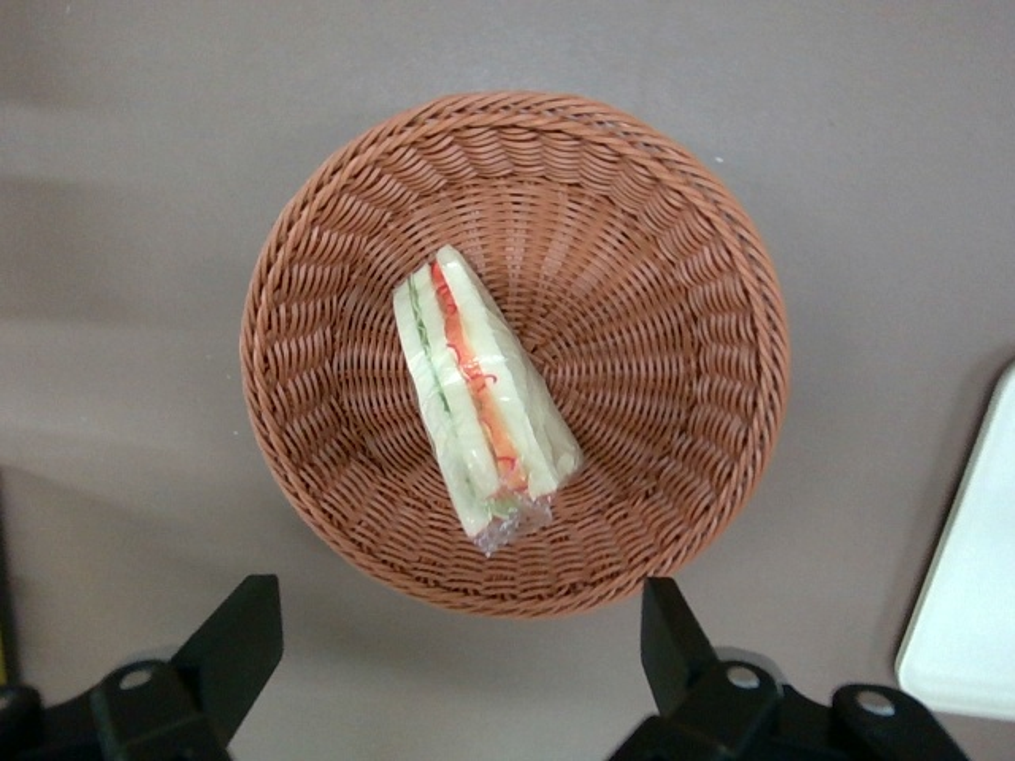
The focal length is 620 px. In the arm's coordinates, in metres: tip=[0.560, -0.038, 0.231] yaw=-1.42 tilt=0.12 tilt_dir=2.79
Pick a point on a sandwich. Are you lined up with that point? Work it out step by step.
Sandwich: at (474, 397)
Going straight down, the gripper lands at: (498, 433)
Gap right in the picture ~ -0.012 m
Gap up in the picture ~ 0.012 m
Picture right, in the arm's axes = (cos(yaw), sin(yaw)) = (cos(-1.42), sin(-1.42)) = (0.150, -0.989)
Picture up, in the arm's axes = (-sin(yaw), cos(yaw)) = (0.989, 0.150)
Move = gap right * picture right + gap up * picture up = -0.012 * (0.150, -0.989) + 0.012 * (0.989, 0.150) = (0.010, 0.014) m
New position = tip + move = (0.560, -0.038) + (0.010, 0.014) = (0.570, -0.024) m
Distance to move = sqrt(0.010**2 + 0.014**2) = 0.017 m
Lined up (within 0.02 m)? 0.017 < 0.02, so yes
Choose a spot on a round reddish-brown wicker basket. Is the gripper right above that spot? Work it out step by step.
Round reddish-brown wicker basket: at (666, 238)
Going straight down, the gripper lands at: (498, 433)
Gap right in the picture ~ 0.087 m
Gap up in the picture ~ 0.082 m
Picture right, in the arm's axes = (cos(yaw), sin(yaw)) = (cos(-1.42), sin(-1.42)) = (0.150, -0.989)
Picture up, in the arm's axes = (-sin(yaw), cos(yaw)) = (0.989, 0.150)
Move = gap right * picture right + gap up * picture up = 0.087 * (0.150, -0.989) + 0.082 * (0.989, 0.150) = (0.094, -0.074) m
New position = tip + move = (0.560, -0.038) + (0.094, -0.074) = (0.654, -0.112) m
Distance to move = sqrt(0.094**2 + (-0.074)**2) = 0.120 m
Lined up (within 0.02 m)? 0.120 >= 0.02, so no
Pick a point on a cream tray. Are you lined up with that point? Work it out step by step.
Cream tray: at (976, 603)
Going straight down, the gripper lands at: (498, 433)
Gap right in the picture ~ 0.312 m
Gap up in the picture ~ -0.161 m
Picture right, in the arm's axes = (cos(yaw), sin(yaw)) = (cos(-1.42), sin(-1.42)) = (0.150, -0.989)
Picture up, in the arm's axes = (-sin(yaw), cos(yaw)) = (0.989, 0.150)
Move = gap right * picture right + gap up * picture up = 0.312 * (0.150, -0.989) + (-0.161) * (0.989, 0.150) = (-0.112, -0.333) m
New position = tip + move = (0.560, -0.038) + (-0.112, -0.333) = (0.448, -0.371) m
Distance to move = sqrt((-0.112)**2 + (-0.333)**2) = 0.351 m
Lined up (within 0.02 m)? 0.351 >= 0.02, so no
